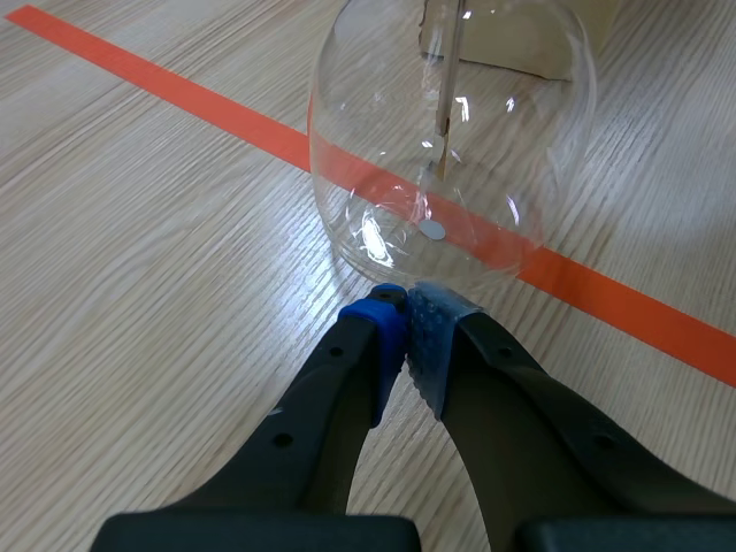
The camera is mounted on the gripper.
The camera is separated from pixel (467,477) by 0.144 m.
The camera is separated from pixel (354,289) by 0.182 m.
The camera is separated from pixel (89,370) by 0.169 m.
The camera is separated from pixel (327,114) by 0.236 m.
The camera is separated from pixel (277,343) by 0.171 m.
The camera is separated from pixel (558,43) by 0.230 m.
